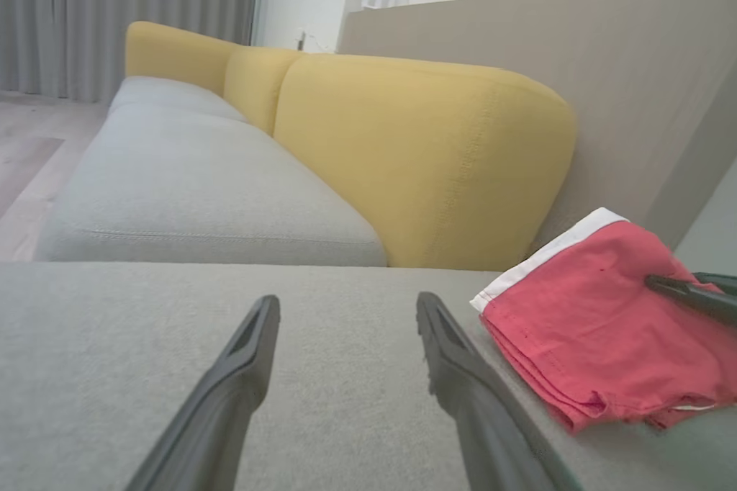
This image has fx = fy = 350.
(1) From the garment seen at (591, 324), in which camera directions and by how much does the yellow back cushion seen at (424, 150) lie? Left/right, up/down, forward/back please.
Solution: Left 5.3cm, up 27.7cm and forward 38.2cm
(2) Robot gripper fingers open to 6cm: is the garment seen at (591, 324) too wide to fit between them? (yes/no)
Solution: Yes
